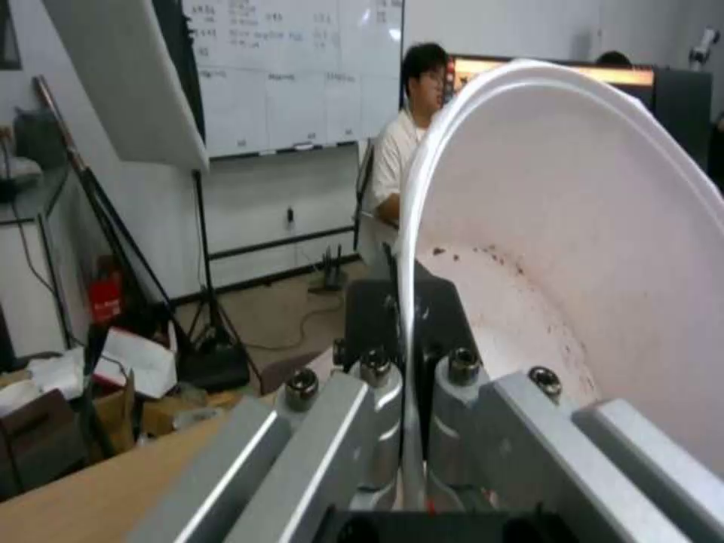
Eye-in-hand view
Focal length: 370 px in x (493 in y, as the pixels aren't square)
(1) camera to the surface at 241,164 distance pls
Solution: around 2.75 metres
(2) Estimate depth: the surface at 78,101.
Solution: around 2.22 metres
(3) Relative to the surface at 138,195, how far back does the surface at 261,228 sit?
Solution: around 0.44 metres
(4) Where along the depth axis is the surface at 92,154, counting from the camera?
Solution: around 2.32 metres
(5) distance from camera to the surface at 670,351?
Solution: around 0.21 metres
